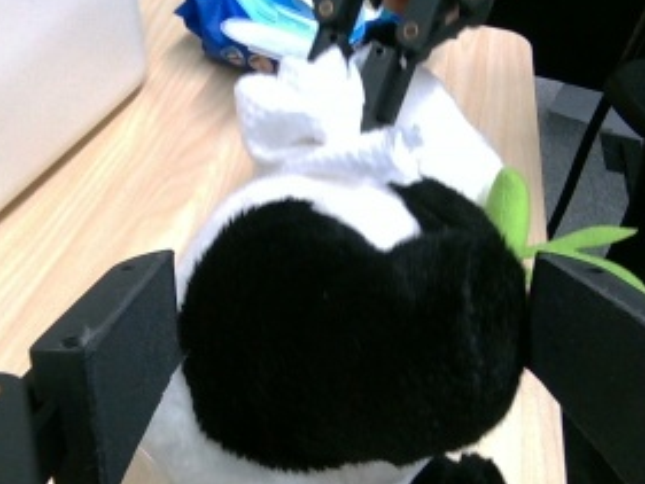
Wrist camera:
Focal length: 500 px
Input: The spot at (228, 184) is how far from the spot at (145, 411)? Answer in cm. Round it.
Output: About 26 cm
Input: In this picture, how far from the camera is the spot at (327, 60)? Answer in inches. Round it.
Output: About 6 in
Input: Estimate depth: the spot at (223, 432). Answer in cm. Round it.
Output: About 12 cm
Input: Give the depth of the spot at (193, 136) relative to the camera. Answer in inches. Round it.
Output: About 14 in
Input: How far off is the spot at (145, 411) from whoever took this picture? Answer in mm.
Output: About 82 mm
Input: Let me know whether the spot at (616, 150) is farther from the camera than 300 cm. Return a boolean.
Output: False
